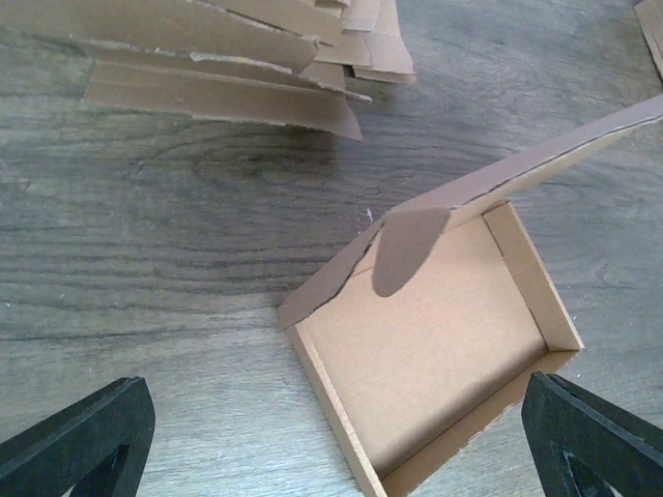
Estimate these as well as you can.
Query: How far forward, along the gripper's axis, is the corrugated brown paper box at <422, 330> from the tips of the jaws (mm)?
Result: ~178 millimeters
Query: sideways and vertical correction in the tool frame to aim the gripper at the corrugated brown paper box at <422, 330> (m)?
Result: right by 0.064 meters; down by 0.109 meters
